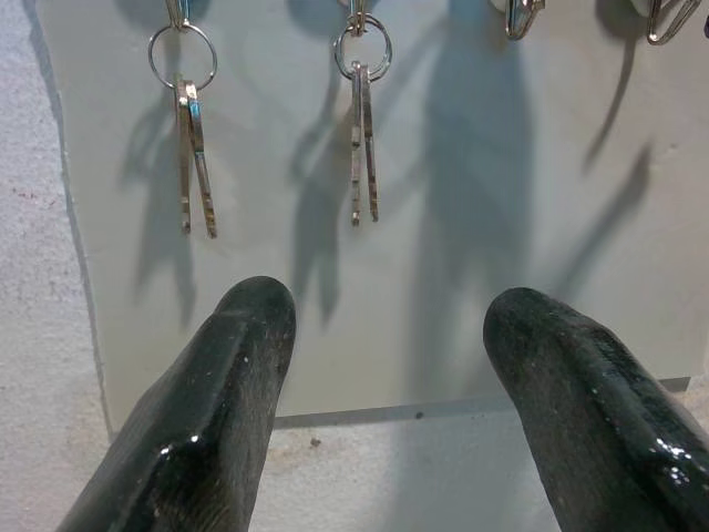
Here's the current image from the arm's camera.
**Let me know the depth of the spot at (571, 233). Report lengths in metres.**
0.203

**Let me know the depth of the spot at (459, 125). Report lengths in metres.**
0.184

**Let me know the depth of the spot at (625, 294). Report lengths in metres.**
0.215

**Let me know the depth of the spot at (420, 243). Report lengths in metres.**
0.195

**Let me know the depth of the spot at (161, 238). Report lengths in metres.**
0.180

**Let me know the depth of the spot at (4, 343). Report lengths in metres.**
0.186

